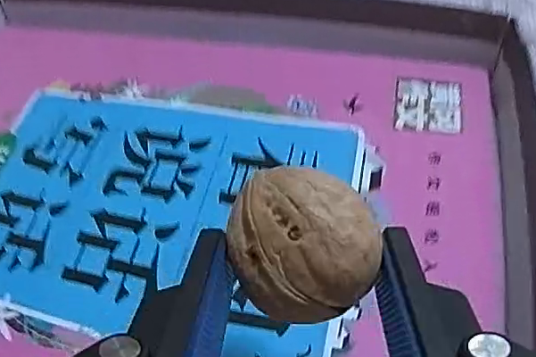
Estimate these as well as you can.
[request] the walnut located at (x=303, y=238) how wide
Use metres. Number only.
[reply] 0.031
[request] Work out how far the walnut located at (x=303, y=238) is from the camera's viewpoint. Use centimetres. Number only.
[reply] 10.4
